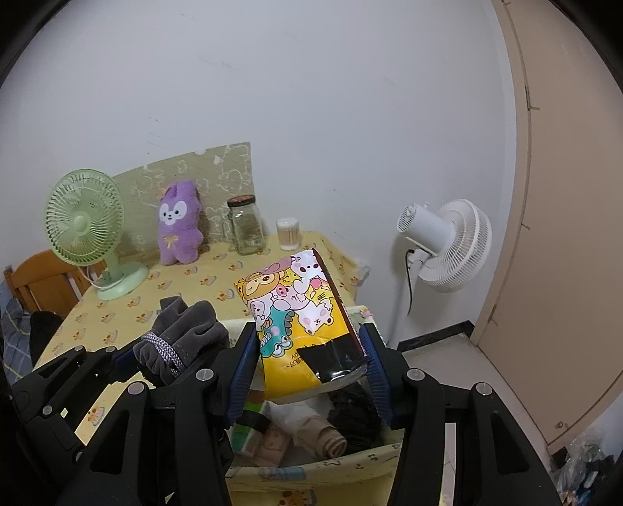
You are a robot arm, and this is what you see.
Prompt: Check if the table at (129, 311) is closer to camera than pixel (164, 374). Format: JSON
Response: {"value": false}

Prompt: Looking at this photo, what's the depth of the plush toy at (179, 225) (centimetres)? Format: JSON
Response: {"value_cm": 54.3}

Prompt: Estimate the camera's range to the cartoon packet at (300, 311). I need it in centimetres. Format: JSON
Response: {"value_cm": 11.0}

